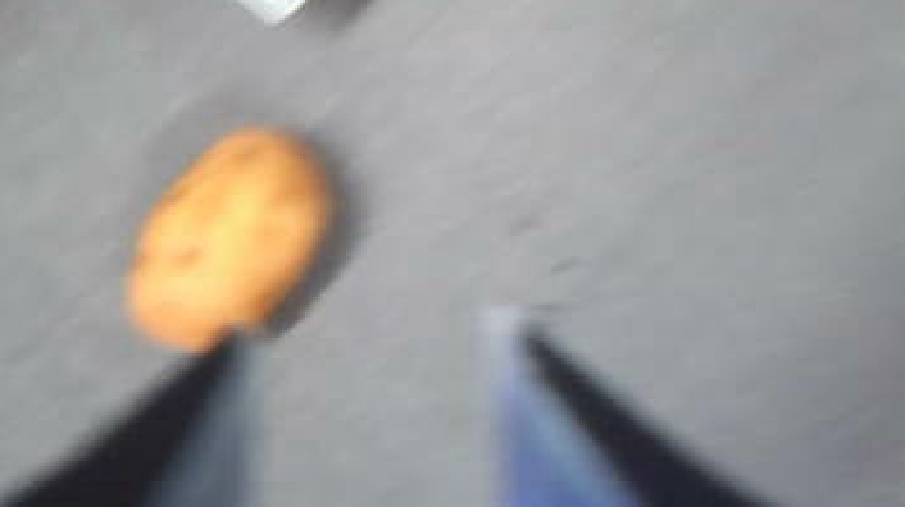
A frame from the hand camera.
If this picture were projected onto a screen, which side would the potato be on for the audience in front: right or left? Answer: left
A hand reaching in from which edge of the photo is less likely to knock the potato, right or left? Answer: right
